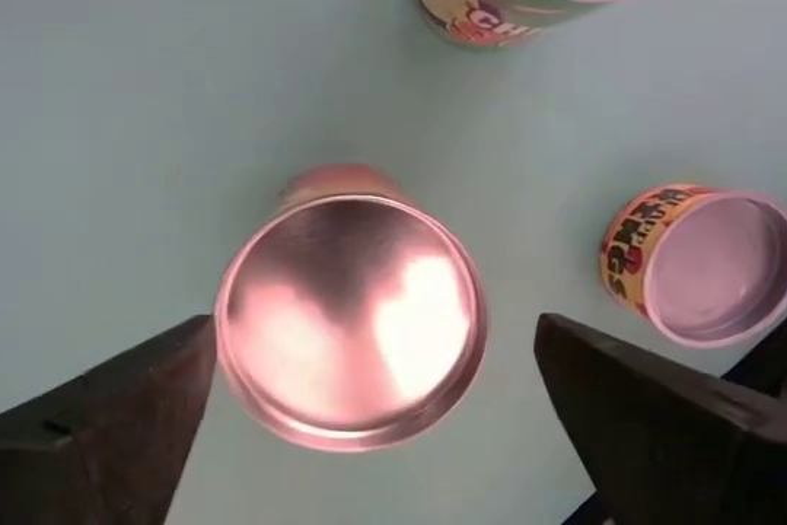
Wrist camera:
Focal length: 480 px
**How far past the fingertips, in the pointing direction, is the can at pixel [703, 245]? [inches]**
3.5 inches

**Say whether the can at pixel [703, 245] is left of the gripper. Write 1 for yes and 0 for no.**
0

